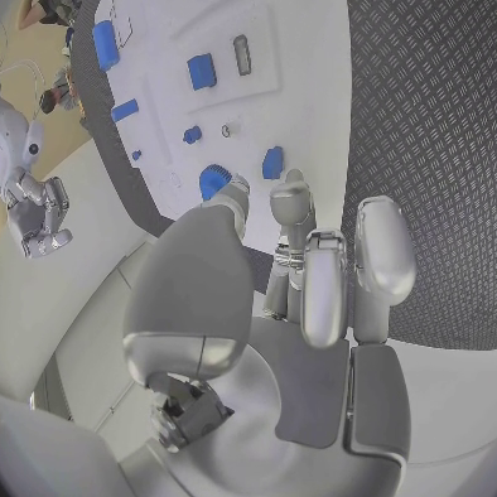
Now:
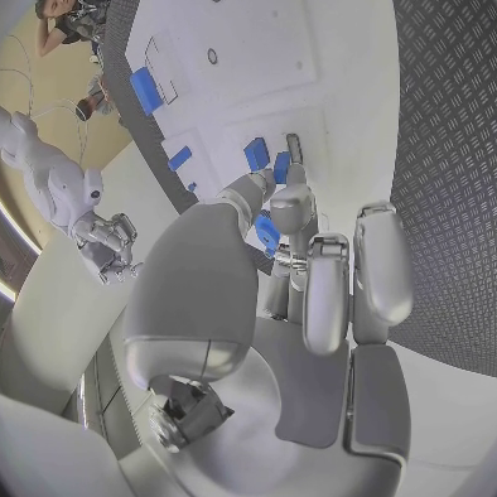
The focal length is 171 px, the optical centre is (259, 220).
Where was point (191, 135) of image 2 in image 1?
[140, 85]
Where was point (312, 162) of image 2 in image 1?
[261, 68]
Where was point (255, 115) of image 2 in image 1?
[204, 32]
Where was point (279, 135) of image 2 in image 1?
[227, 43]
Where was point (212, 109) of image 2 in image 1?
[164, 43]
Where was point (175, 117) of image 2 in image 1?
[128, 70]
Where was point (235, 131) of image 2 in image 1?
[183, 61]
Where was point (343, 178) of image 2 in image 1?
[298, 85]
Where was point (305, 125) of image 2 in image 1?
[255, 27]
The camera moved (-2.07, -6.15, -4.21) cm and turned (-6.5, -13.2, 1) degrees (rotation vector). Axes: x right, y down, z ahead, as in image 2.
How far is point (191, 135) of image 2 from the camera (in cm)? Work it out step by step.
Same point in image 1: (140, 85)
Lens distortion: too large to triangulate
Depth ≈ 22.0 cm
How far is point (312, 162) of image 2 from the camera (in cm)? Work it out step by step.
Same point in image 1: (261, 68)
Lens distortion: too large to triangulate
Depth ≈ 13.5 cm
